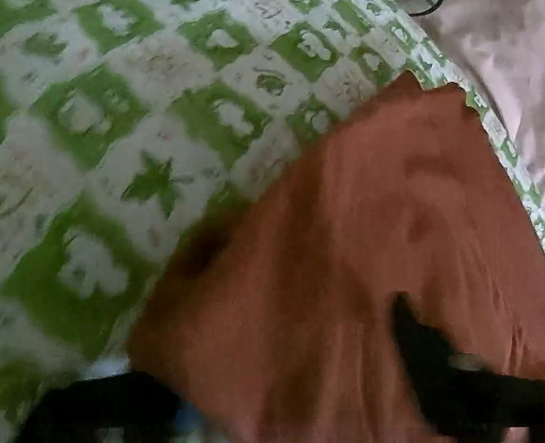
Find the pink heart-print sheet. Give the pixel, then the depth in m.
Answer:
[535, 9], 0.223 m

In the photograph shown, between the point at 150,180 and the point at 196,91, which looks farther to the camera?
the point at 196,91

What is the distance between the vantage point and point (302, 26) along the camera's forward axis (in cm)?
20.6

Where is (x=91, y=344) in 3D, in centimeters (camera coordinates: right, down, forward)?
(-5.8, 3.8, 8.9)

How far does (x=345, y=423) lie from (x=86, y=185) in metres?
0.124

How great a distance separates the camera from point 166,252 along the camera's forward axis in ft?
0.380

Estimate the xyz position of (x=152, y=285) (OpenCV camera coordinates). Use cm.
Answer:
(-4.2, 2.2, 10.8)

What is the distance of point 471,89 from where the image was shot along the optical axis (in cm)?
32.1

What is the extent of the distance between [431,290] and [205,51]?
0.582 ft

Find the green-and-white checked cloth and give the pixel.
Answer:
(66,107)

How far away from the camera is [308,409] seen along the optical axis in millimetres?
97

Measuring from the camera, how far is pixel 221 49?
0.549 ft

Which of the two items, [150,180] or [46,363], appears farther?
[150,180]

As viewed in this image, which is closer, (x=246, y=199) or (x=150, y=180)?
(x=150, y=180)

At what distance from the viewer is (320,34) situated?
21.2 centimetres

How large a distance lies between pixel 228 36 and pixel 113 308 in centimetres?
15.7

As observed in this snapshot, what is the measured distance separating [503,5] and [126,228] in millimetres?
407

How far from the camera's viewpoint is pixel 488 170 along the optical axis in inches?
8.27

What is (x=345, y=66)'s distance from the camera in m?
0.215
